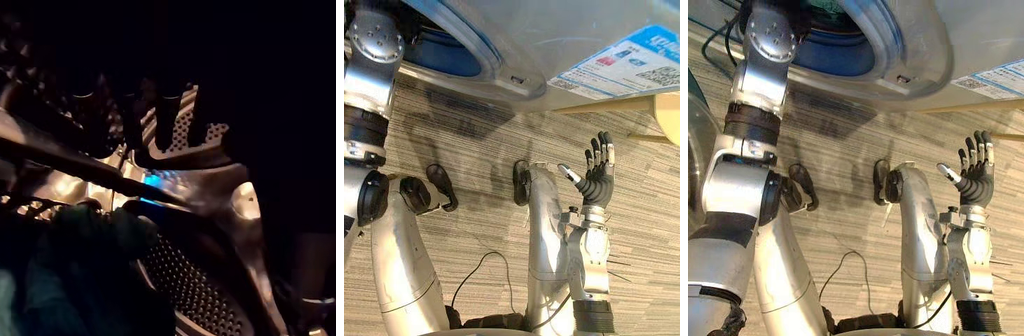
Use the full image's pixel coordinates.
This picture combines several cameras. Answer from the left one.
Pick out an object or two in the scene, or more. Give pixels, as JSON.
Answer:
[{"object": "clothes", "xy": [88, 234]}]

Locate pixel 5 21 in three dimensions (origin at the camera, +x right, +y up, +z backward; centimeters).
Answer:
(-4.3, 3.9, -5.8)

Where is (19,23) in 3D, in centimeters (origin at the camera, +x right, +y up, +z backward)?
(-3.9, 3.8, -5.8)

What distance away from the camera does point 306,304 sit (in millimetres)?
138

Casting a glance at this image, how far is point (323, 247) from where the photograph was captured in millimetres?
92

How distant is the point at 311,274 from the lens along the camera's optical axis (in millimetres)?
125

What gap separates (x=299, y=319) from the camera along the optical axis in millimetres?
151

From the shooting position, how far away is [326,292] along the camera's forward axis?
5.11 inches

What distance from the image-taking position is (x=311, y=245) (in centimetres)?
11.3

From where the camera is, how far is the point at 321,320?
0.475 ft

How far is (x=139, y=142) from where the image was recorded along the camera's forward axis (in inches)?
5.07
